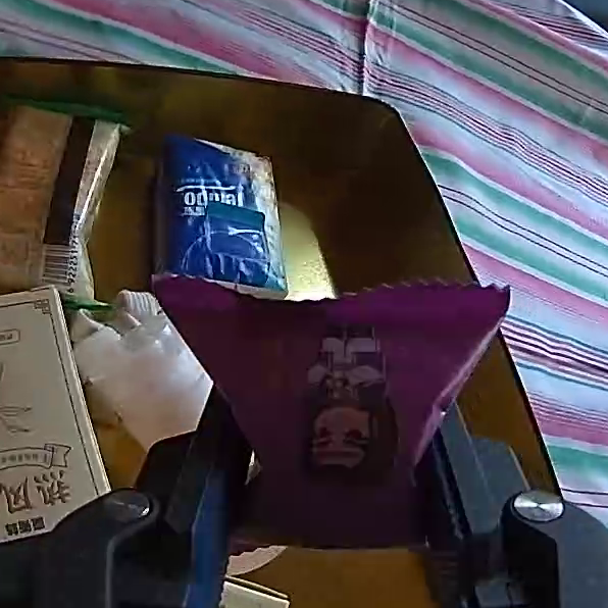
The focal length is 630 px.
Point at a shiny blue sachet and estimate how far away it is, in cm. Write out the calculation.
Position in the image: (221, 212)
Endpoints: (156, 203), (279, 223)
Size in the image = sqrt((279 - 156)^2 + (223 - 203)^2) = 125 px
Physical size: about 5.3 cm
Depth = focal length * physical size / size in the image = 630 * 5.3 / 125 = 26.7 cm
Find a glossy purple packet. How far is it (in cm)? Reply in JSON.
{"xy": [334, 386], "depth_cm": 8.9}
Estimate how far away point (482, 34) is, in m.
0.505
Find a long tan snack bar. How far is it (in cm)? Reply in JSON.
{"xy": [28, 171], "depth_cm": 22.4}
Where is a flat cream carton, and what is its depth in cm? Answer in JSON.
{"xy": [2, 416], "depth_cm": 15.3}
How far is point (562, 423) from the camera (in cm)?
32.3
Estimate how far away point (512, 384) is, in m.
0.247
